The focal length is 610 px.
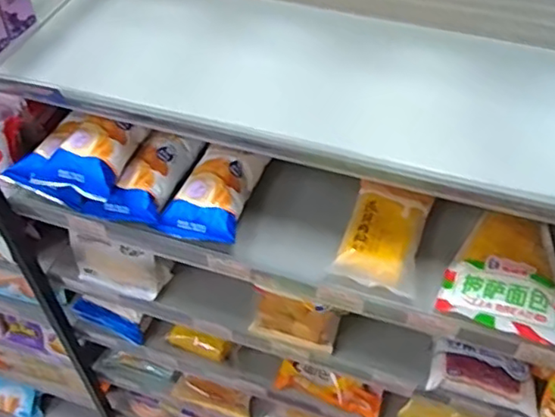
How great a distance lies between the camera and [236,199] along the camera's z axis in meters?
0.745

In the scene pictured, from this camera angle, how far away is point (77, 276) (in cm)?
92.6

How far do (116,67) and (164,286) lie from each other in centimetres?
35.5

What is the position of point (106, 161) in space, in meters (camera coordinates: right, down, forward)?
(-0.204, -0.057, 0.715)

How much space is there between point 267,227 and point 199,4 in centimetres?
28.5

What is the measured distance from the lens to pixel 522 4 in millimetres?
746

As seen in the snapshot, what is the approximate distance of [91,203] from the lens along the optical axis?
75.9cm

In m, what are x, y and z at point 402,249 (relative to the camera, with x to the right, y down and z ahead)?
(0.143, 0.046, 0.706)

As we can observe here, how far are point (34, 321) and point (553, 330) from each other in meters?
0.899

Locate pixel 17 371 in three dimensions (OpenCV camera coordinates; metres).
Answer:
(-0.593, 0.367, 1.394)

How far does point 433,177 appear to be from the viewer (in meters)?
0.611

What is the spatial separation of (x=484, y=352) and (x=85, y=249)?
573 mm

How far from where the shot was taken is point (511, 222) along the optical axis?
0.762m

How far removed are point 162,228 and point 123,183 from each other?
76mm

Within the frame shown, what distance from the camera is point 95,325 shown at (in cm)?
106.0

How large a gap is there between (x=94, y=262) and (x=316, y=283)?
1.213ft

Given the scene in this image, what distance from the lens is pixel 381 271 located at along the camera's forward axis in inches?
27.57

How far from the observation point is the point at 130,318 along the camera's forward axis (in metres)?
1.018
